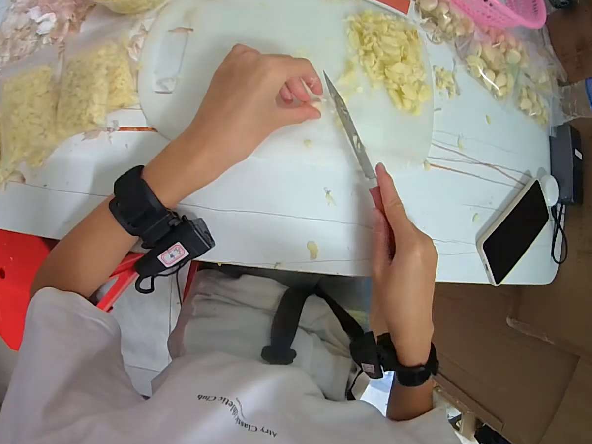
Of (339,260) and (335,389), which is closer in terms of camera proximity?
(339,260)

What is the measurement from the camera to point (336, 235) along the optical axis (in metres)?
0.299

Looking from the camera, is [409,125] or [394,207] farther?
[409,125]

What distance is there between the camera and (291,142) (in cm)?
28.2

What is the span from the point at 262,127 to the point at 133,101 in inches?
5.40

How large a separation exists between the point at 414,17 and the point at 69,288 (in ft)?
1.607

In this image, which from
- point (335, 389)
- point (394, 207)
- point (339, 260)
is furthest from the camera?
point (335, 389)

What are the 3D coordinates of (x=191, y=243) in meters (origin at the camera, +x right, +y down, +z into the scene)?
(-0.085, 0.017, 0.234)

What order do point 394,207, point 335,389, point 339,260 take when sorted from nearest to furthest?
point 394,207
point 339,260
point 335,389

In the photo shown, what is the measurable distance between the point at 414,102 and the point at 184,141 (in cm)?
24.1

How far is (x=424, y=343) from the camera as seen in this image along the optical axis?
0.878ft

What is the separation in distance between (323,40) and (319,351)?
0.364 meters

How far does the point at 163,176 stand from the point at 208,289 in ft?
0.779

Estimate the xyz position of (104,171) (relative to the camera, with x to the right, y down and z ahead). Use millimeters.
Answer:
(-188, -51, 251)

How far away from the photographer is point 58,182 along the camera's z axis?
0.790 feet

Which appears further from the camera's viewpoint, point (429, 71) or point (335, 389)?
point (335, 389)

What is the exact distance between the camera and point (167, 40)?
252 millimetres

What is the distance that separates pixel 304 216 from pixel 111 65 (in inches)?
9.37

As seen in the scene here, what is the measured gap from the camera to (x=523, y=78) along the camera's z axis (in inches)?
12.61

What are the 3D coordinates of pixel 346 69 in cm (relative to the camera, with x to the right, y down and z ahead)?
(5.4, -15.9, 28.4)

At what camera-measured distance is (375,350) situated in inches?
11.79

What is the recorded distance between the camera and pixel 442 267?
1.071ft

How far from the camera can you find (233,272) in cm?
40.7
